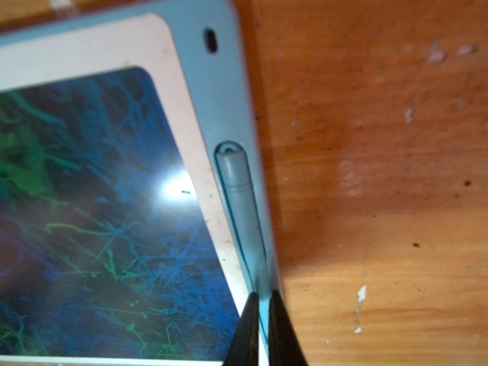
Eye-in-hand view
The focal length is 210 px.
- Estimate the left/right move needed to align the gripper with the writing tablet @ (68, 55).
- left: 0.052 m
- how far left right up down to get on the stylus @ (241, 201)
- left: 0.010 m, up: 0.049 m
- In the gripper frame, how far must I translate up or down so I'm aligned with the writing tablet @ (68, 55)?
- up: 0.092 m
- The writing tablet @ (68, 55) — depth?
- 0.055 m
